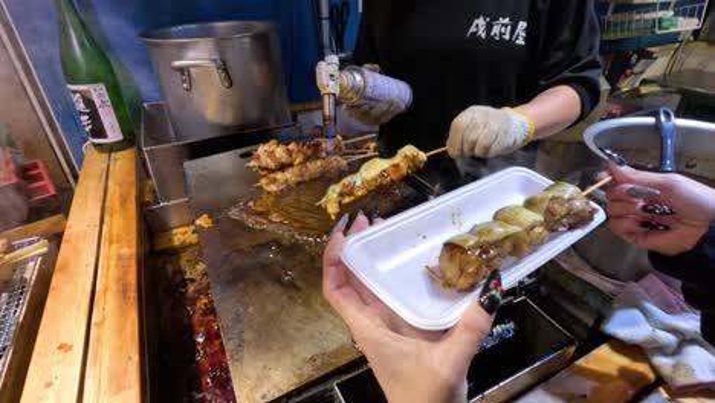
Question: Looking at this photo, what's the depth of the skewer with onion at (512, 234)?
Answer: 32 centimetres

Question: Looking at the skewer with onion at (512, 234), how wide is it?
Answer: 4 centimetres

Question: please estimate depth for the white foam takeout container
Answer: 35 centimetres

Question: Tell me the distance from the viewpoint to the grilled chicken piece at (372, 179).
Answer: 46 centimetres

